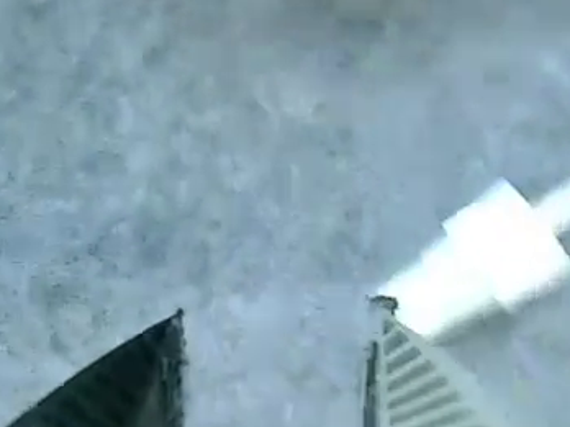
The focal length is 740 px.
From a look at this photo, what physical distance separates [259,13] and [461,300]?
0.264 feet

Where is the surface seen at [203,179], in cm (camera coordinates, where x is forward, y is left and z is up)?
(16.7, 1.8, 0.8)

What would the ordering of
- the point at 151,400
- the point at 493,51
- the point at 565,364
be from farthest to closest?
the point at 565,364 > the point at 493,51 > the point at 151,400

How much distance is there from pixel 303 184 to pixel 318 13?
0.037 metres

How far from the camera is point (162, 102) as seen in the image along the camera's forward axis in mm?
160

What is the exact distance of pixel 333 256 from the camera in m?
0.173

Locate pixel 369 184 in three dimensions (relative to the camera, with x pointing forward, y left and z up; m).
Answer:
(0.167, -0.019, 0.007)

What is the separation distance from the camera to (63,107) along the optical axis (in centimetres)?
16.1

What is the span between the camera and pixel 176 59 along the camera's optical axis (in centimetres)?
15.7

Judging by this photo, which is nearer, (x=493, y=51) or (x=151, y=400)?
(x=151, y=400)

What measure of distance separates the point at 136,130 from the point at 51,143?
0.020 metres

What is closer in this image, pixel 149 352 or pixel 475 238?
pixel 149 352

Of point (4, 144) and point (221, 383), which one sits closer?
point (4, 144)

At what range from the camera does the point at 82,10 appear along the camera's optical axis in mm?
153

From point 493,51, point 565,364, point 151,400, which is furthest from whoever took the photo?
point 565,364

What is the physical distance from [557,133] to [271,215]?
6.3 centimetres

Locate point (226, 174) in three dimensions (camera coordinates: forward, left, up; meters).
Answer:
(0.166, 0.013, 0.009)

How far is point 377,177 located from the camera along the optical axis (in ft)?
0.546

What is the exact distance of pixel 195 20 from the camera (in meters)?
0.154

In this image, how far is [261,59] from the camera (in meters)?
0.157

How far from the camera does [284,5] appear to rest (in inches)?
6.01

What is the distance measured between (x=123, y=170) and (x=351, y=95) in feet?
0.175
